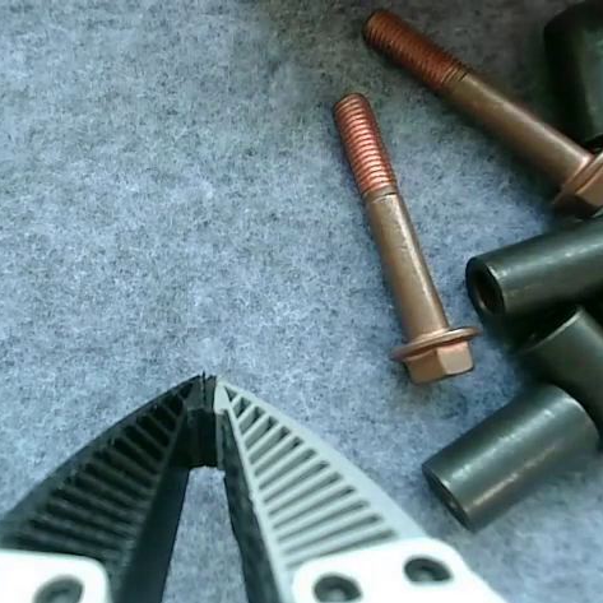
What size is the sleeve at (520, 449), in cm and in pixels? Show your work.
Physical size ≈ 3.3 cm
Edges: (444, 503), (581, 407)
Size in the image = sqrt((581 - 444)^2 + (503 - 407)^2) = 167 px
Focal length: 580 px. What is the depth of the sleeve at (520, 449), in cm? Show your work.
Distance from the camera = focal length * physical size / size in the image = 580 * 3.3 / 167 = 11.5 cm
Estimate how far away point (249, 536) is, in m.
0.089
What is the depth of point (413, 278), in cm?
12.7
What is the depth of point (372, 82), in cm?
14.2
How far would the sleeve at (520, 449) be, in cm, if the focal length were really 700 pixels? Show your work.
Distance from the camera = focal length * physical size / size in the image = 700 * 3.3 / 167 = 13.8 cm
